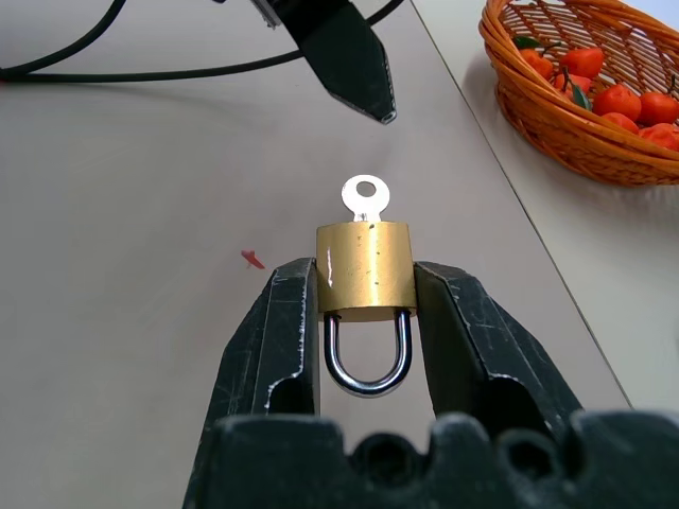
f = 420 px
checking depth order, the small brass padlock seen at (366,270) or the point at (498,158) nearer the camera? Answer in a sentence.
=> Between the small brass padlock seen at (366,270) and the point at (498,158), the one that comes first in depth is the small brass padlock seen at (366,270).
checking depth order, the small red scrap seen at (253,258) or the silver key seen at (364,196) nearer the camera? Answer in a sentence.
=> Between the small red scrap seen at (253,258) and the silver key seen at (364,196), the one that comes first in depth is the silver key.
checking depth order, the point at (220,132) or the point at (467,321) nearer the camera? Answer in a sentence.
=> Between the point at (220,132) and the point at (467,321), the one that comes first in depth is the point at (467,321).
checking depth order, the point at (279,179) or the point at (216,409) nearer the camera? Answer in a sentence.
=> Between the point at (279,179) and the point at (216,409), the one that comes first in depth is the point at (216,409).
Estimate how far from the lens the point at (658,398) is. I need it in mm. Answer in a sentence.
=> The distance from the camera to the point at (658,398) is 266 millimeters.
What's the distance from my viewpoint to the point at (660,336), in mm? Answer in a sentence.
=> The point at (660,336) appears at a camera distance of 298 millimeters.
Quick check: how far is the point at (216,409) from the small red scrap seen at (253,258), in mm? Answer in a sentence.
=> The Euclidean distance from the point at (216,409) to the small red scrap seen at (253,258) measures 177 millimeters.
